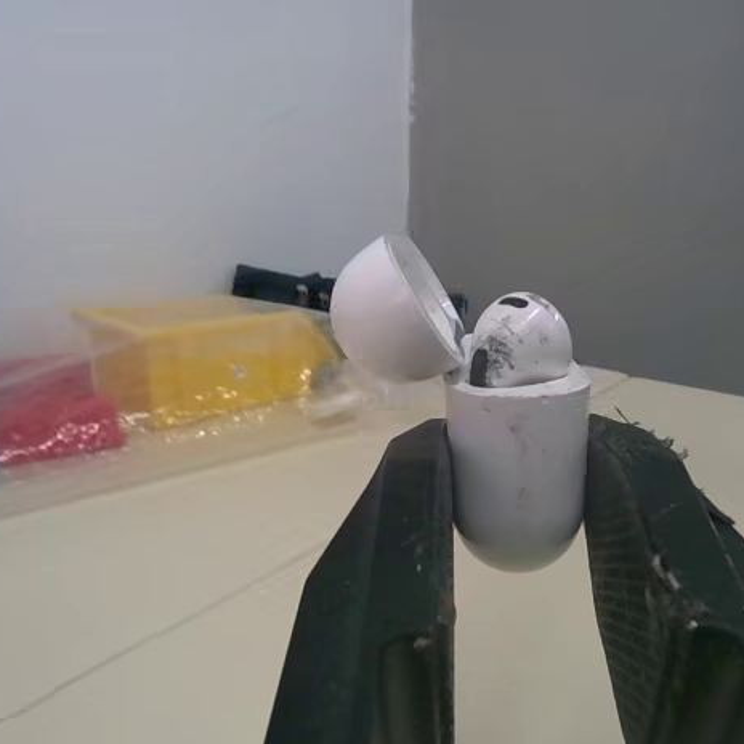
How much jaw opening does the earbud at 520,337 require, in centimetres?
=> I'd estimate 1.3 centimetres.
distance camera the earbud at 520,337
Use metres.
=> Looks like 0.082 metres.
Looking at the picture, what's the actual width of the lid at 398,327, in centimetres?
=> It's about 1.6 centimetres across.
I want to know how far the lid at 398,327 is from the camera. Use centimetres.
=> The depth is 8.1 centimetres.
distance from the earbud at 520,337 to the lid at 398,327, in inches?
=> I get 0.6 inches.
